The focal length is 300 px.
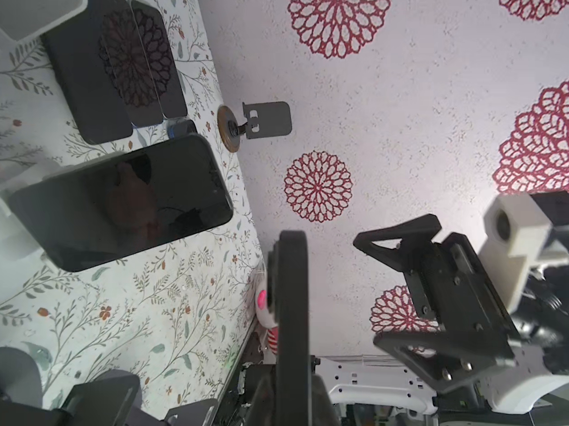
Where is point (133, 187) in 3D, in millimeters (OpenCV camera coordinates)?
(-110, -17, 225)

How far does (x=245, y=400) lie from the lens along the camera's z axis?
0.536 metres

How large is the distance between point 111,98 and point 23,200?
7.26 inches

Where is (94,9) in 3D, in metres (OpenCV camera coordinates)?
(-0.214, -0.216, 0.352)

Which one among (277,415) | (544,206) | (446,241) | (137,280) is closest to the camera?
(277,415)

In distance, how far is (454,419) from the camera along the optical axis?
0.467 meters

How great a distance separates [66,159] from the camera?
0.998ft

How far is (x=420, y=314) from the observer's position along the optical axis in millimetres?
284

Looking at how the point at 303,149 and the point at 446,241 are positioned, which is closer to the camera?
the point at 446,241

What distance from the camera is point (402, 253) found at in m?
0.304

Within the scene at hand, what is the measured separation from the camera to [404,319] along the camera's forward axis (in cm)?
82.0

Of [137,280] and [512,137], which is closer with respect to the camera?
[137,280]

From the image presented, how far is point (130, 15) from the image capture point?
0.408 meters

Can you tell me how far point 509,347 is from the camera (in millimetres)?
202

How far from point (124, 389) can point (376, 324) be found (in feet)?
2.505

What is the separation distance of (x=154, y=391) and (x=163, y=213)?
0.820ft

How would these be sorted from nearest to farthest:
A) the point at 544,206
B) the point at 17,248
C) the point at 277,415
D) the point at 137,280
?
the point at 277,415 < the point at 544,206 < the point at 17,248 < the point at 137,280

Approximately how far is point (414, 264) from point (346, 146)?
17.74 inches

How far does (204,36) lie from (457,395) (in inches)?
30.18

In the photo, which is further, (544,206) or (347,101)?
(347,101)

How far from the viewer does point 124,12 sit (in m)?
0.397

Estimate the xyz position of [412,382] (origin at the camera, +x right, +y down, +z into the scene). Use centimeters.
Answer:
(21.2, 26.4, 48.9)

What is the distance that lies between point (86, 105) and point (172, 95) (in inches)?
6.49
